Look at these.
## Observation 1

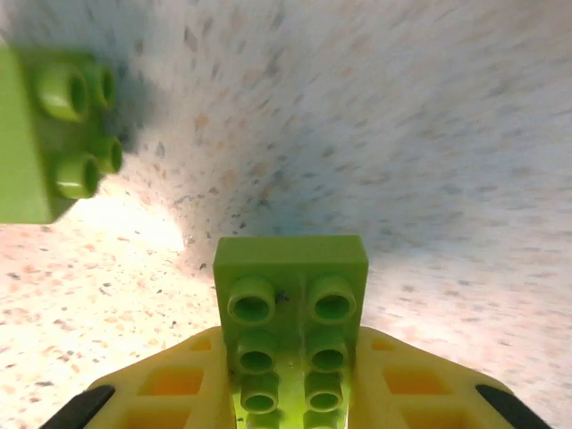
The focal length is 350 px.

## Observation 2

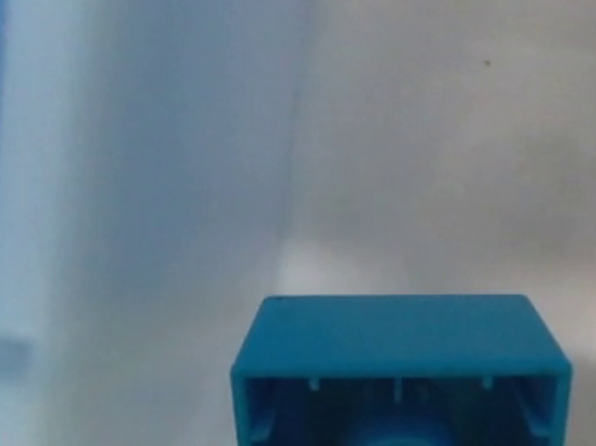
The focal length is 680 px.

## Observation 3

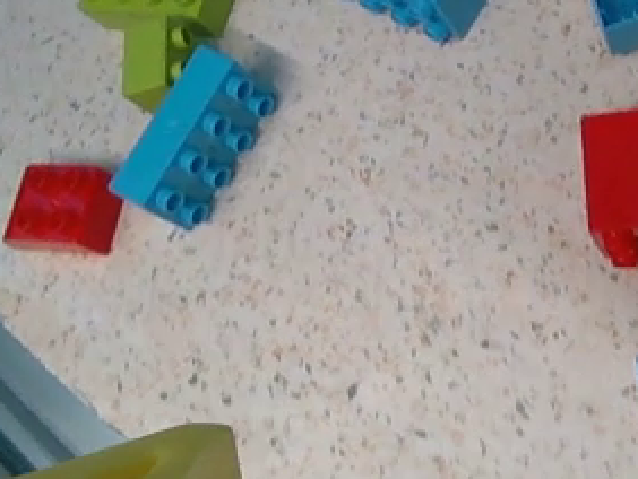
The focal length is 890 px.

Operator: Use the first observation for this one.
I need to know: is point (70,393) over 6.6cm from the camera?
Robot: Yep.
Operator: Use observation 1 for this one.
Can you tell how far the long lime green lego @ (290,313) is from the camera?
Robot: It's roughly 7.6cm from the lens.
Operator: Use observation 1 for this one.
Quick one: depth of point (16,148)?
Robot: It's roughly 6.0cm from the lens.
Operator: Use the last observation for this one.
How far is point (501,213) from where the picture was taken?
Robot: I'd estimate 30.1cm.
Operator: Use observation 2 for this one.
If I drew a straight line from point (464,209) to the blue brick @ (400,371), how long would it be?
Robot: I'd say 8.2cm.
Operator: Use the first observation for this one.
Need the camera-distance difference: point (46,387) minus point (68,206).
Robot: Approximately 5.2cm.
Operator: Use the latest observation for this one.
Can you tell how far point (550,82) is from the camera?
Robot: Point (550,82) sits about 30.5cm away.
